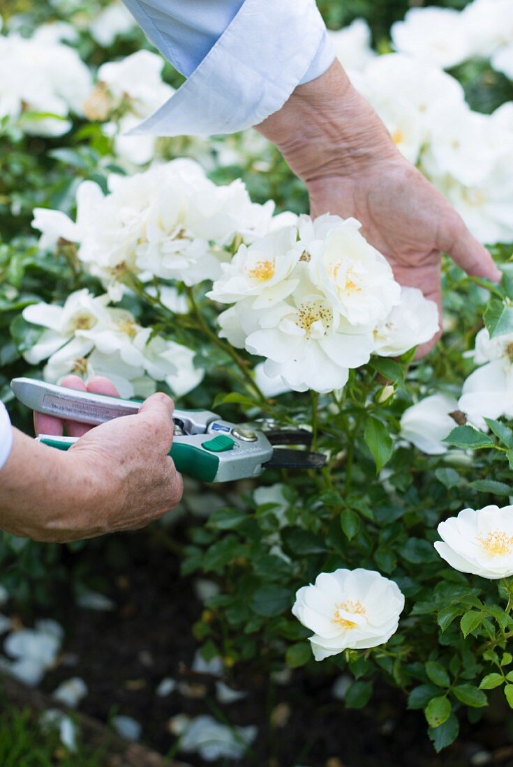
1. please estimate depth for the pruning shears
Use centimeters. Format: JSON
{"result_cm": 87.1}
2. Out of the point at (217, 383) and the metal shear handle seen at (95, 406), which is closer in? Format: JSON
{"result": "metal shear handle seen at (95, 406)"}
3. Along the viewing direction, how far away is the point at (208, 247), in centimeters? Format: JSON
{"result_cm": 92.6}
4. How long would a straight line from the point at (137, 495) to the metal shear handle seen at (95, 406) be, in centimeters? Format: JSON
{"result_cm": 8.9}
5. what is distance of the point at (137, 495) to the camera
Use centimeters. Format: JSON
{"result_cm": 81.3}
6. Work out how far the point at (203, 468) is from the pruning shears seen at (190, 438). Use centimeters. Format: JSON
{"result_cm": 2.3}
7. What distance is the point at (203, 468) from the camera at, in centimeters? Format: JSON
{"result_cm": 86.2}
